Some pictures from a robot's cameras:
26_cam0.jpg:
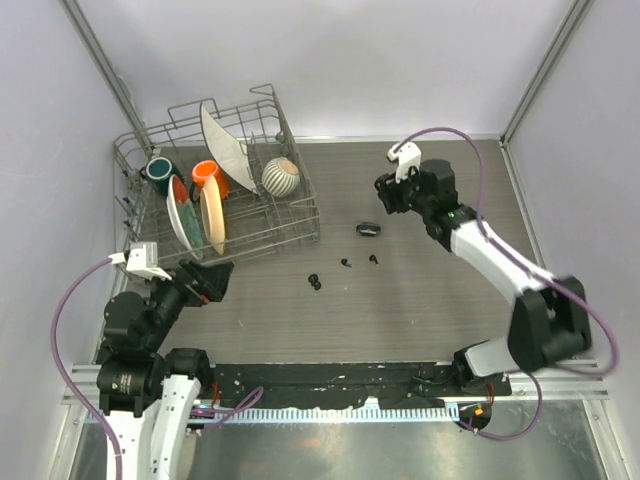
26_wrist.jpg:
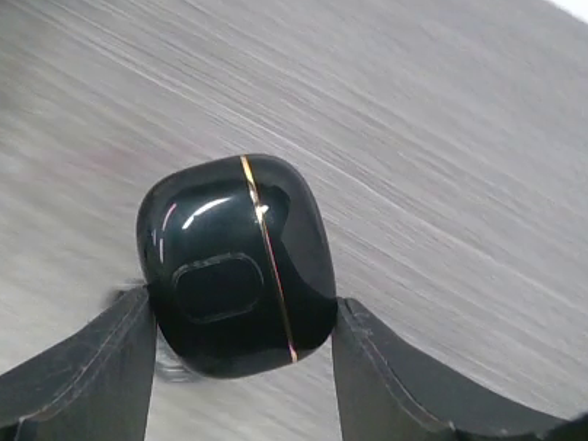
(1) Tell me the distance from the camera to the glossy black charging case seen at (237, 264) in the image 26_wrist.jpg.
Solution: 5.0 inches.
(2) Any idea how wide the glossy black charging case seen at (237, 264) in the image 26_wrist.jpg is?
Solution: 1.7 inches.
